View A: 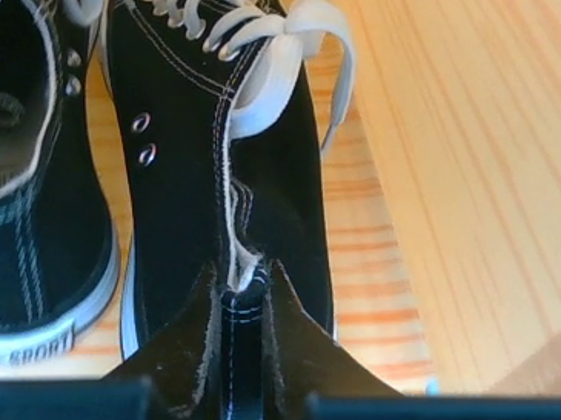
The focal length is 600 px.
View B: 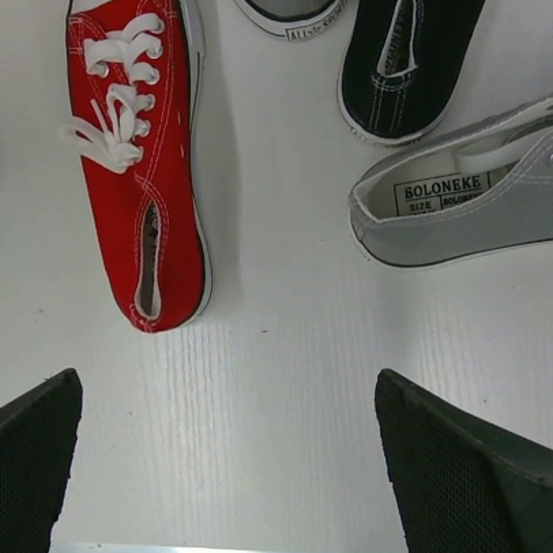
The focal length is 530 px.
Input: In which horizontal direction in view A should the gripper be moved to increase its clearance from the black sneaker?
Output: right
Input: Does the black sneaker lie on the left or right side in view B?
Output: right
